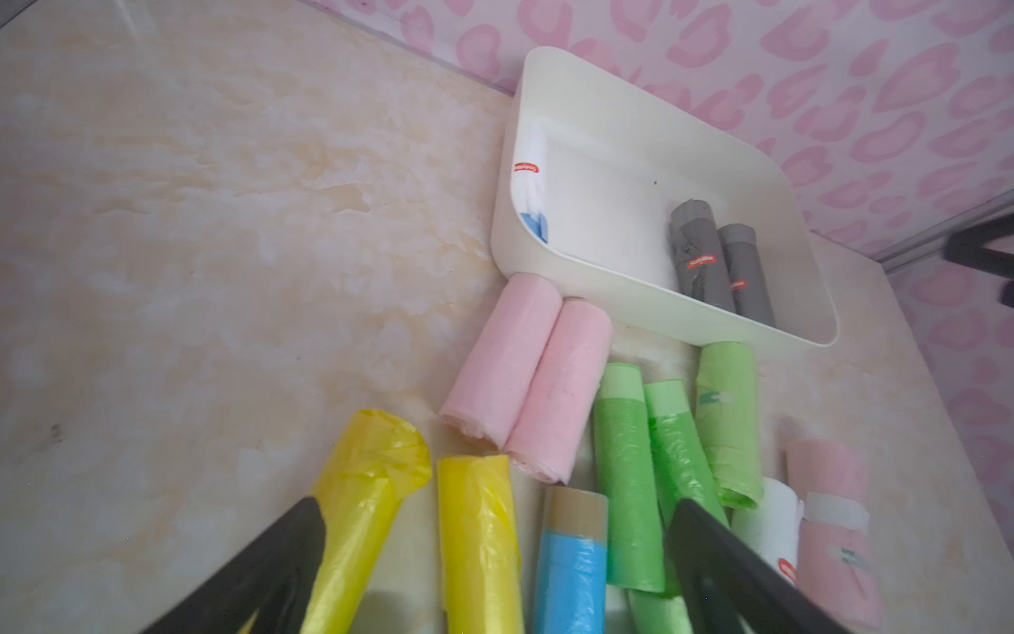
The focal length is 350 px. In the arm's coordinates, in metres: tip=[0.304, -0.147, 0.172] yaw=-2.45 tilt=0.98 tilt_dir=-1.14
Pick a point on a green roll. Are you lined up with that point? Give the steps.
Green roll: at (635, 571)
Going straight down, the gripper lands at: (406, 511)
Offset right in the image ≈ 0.143 m
Offset up in the image ≈ -0.033 m
Image right, in the arm's axes = (cos(yaw), sin(yaw)) = (cos(-2.45), sin(-2.45)) = (-0.770, -0.638)
Image up, in the arm's axes = (-sin(yaw), cos(yaw)) = (0.638, -0.770)
Move = offset right × image right + offset up × image up = 0.143 × (-0.770, -0.638) + (-0.033) × (0.638, -0.770) = (-0.131, -0.066) m
Goal = tip + move = (0.304, -0.147) + (-0.131, -0.066) = (0.173, -0.213) m
Length of the move = √((-0.131)² + (-0.066)²) = 0.147 m
Lined up (within 0.02 m)? 0.147 ≥ 0.02, so no
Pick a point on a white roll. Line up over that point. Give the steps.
White roll: at (766, 527)
Going straight down, the gripper lands at: (406, 511)
Offset right in the image ≈ 0.272 m
Offset up in the image ≈ -0.011 m
Image right, in the arm's axes = (cos(yaw), sin(yaw)) = (cos(-2.45), sin(-2.45)) = (-0.770, -0.638)
Image up, in the arm's axes = (-sin(yaw), cos(yaw)) = (0.638, -0.770)
Move = offset right × image right + offset up × image up = 0.272 × (-0.770, -0.638) + (-0.011) × (0.638, -0.770) = (-0.216, -0.165) m
Goal = tip + move = (0.304, -0.147) + (-0.216, -0.165) = (0.088, -0.312) m
Length of the move = √((-0.216)² + (-0.165)²) = 0.272 m
Lined up before moving (within 0.02 m)? 0.272 ≥ 0.02, so no
